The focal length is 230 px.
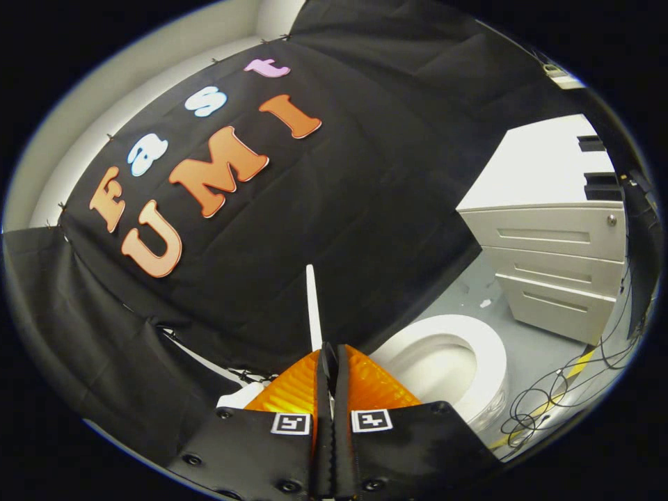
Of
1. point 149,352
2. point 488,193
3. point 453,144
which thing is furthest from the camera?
point 453,144

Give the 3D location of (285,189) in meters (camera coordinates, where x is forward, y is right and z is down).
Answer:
(1.006, -0.222, -0.324)

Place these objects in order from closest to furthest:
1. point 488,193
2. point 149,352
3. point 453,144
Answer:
1. point 488,193
2. point 149,352
3. point 453,144

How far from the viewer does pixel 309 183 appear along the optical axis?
3.363ft

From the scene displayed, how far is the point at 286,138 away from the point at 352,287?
3.051 ft

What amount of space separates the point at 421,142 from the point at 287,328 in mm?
1403

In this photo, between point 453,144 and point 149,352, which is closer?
point 149,352

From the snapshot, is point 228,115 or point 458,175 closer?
point 228,115

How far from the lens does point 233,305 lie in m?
1.060

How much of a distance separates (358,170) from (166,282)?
1.180 meters

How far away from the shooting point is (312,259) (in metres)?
1.105

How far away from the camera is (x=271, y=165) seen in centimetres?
96.7

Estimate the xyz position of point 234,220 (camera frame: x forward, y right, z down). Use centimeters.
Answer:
(98.0, -46.1, -16.1)

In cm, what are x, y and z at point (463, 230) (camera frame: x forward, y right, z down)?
(125.8, 80.8, -14.9)

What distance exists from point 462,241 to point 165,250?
1690 millimetres

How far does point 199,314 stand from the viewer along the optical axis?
102.3 centimetres

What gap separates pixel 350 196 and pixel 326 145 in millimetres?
316

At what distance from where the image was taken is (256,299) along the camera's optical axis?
3.545ft

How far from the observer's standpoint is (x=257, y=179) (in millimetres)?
966

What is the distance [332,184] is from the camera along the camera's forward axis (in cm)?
105.1

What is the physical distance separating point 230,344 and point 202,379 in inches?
13.69

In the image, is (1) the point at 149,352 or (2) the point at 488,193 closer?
(2) the point at 488,193

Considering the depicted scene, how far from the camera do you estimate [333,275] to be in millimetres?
1150
